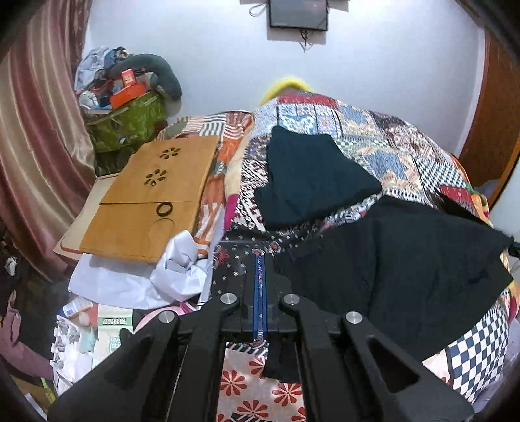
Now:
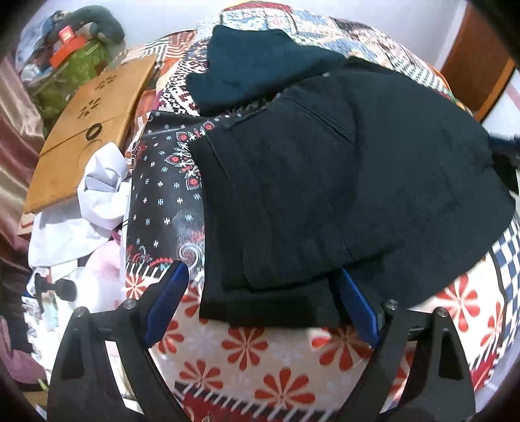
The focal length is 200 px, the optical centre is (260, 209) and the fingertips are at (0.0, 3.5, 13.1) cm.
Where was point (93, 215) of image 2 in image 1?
[168, 288]
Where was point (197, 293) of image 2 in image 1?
[261, 361]
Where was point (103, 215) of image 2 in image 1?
[177, 290]
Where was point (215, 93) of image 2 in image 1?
[280, 216]
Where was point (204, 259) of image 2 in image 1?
[268, 342]
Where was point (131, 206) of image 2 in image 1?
[211, 297]
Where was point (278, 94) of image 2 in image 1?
[326, 218]
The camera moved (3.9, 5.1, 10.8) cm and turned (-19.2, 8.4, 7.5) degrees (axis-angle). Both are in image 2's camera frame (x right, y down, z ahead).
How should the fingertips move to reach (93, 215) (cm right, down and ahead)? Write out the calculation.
Same point in image 1: (168, 288)
Lens distortion: too large to triangulate
Depth ≈ 21.1 cm
Right of the camera ≈ -23.6 cm
Down from the camera ≈ 0.9 cm
Offset = (right, down, depth) - fingertips = (-23.6, 0.9, 21.1) - (0.0, 3.5, 13.1) = (-23.6, -2.6, 8.0) cm
Would the fingertips close on that exact spot? no
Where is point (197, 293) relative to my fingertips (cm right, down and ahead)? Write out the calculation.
Same point in image 1: (261, 361)
Lens distortion: too large to triangulate
Depth ≈ 14.6 cm
Right of the camera ≈ -5.1 cm
Down from the camera ≈ 6.8 cm
Offset = (right, down, depth) - fingertips = (-5.1, 6.8, 14.6) - (0.0, 3.5, 13.1) = (-5.1, 3.3, 1.5) cm
Would the fingertips close on that exact spot? no
